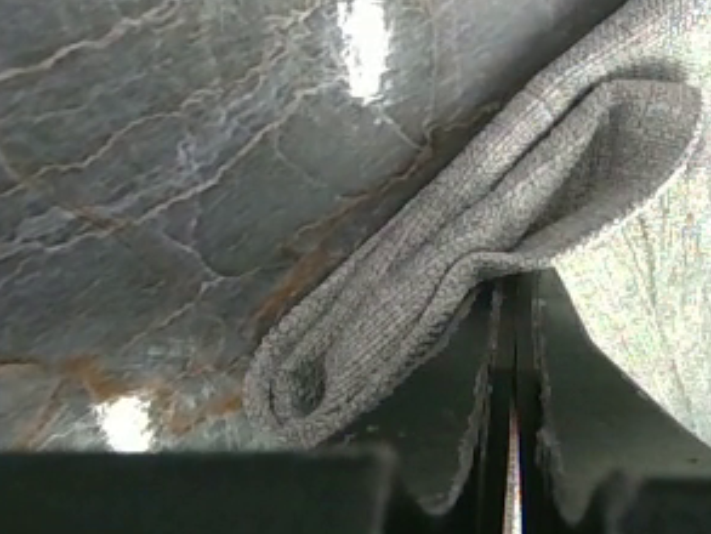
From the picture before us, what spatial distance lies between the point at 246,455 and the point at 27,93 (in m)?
0.07

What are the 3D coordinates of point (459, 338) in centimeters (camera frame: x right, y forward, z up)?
(1.2, 11.2, -0.8)

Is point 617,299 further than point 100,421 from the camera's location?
Yes

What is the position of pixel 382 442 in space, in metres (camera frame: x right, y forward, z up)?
(0.003, 0.084, -0.015)

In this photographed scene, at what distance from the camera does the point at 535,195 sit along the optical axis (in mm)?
139

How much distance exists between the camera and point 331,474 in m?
0.04

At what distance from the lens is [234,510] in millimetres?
35

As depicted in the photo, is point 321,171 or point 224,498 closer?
point 224,498

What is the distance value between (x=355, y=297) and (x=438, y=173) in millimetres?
21

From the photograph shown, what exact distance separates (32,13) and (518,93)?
0.07 meters

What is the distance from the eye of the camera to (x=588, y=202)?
0.14m

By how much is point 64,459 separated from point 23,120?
0.226 feet

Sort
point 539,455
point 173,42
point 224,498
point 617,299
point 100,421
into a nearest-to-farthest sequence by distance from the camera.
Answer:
1. point 224,498
2. point 539,455
3. point 173,42
4. point 100,421
5. point 617,299

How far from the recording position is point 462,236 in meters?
0.14

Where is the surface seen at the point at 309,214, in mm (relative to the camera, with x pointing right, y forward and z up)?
(-6, 127, 7)

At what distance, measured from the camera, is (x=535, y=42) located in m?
0.14

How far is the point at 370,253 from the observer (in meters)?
0.14

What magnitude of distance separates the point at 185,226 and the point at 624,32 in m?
0.07

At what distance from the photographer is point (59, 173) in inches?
4.11

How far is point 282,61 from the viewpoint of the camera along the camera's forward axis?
0.369ft

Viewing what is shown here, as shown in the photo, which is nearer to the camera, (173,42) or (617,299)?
(173,42)

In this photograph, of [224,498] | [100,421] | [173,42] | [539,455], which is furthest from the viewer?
[100,421]
